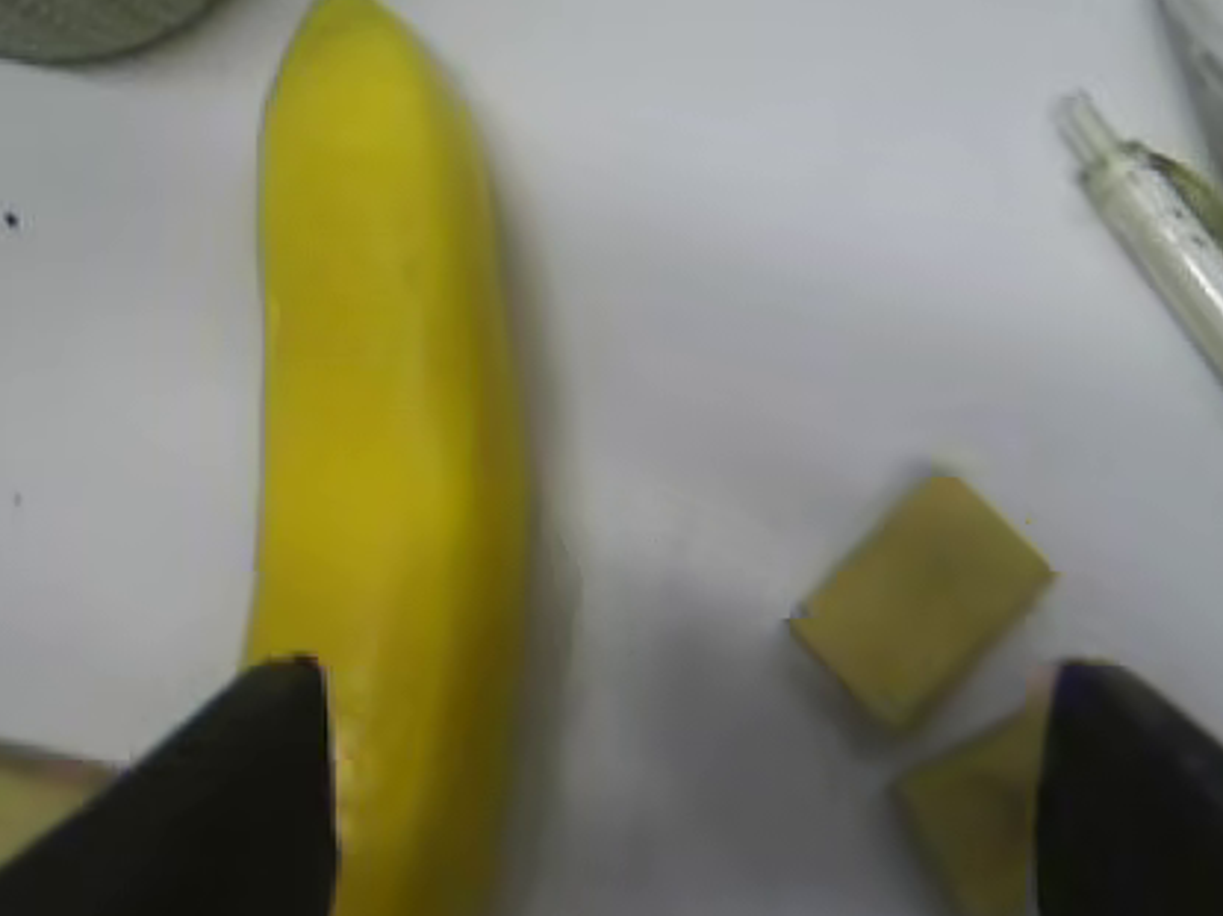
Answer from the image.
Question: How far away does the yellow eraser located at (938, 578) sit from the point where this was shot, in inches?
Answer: About 7.9 in

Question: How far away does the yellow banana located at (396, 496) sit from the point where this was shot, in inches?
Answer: About 7.1 in

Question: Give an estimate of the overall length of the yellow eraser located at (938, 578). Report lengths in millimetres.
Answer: About 31 mm

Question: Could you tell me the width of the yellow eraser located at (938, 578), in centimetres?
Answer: About 2.2 cm

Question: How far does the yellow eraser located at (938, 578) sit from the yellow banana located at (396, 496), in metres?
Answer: About 0.075 m

